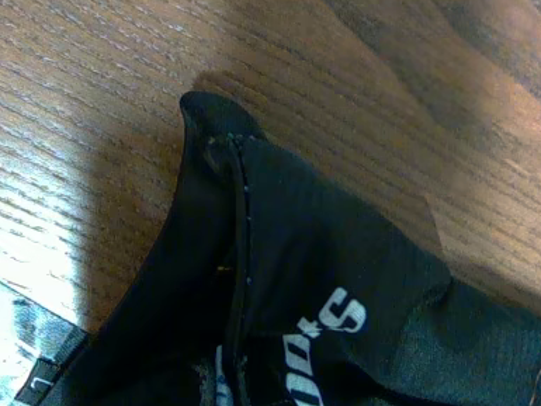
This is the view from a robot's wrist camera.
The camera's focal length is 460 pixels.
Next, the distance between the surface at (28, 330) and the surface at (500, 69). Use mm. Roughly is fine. ~131 mm
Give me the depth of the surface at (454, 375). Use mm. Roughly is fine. ~127 mm
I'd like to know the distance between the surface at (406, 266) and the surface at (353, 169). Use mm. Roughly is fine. ~28 mm
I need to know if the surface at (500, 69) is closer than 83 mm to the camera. no
